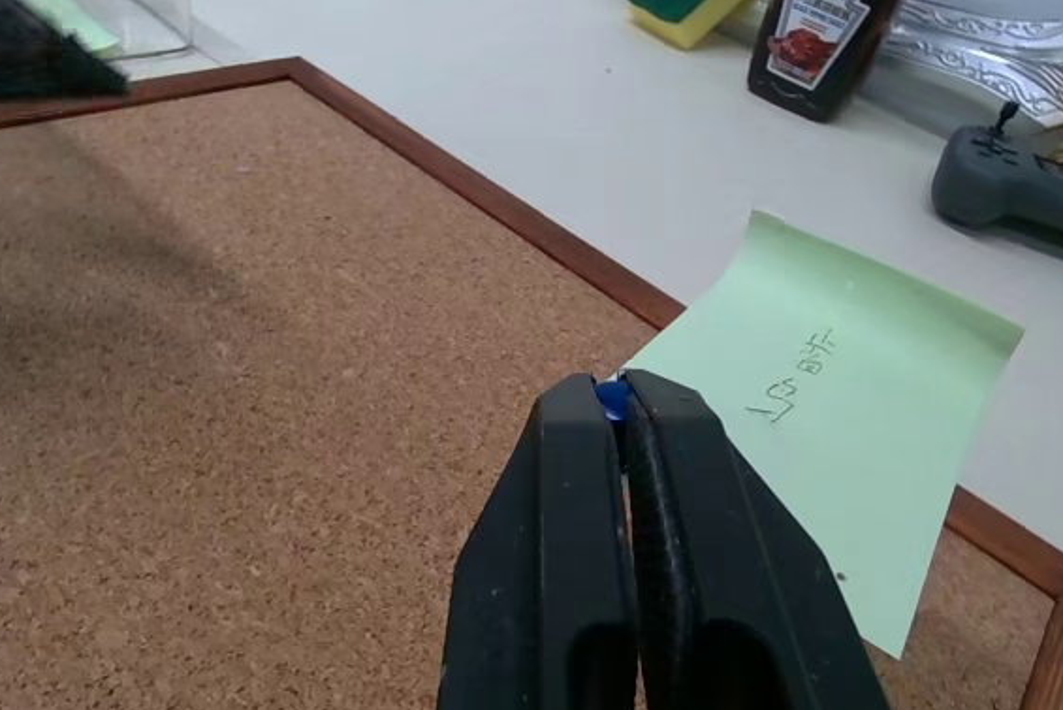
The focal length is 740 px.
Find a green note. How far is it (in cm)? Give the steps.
Location: (847, 375)
Edge pixels: (641, 353), (952, 486)
Apparent size = √((952 − 641)² + (486 − 353)²) = 338 px
True size ≈ 6.1 cm
Distance = focal length × true size / apparent size = 740 × 6.1 / 338 = 13.4 cm
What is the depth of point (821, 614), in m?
0.061
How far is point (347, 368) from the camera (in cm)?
21.0
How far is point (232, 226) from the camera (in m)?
0.250
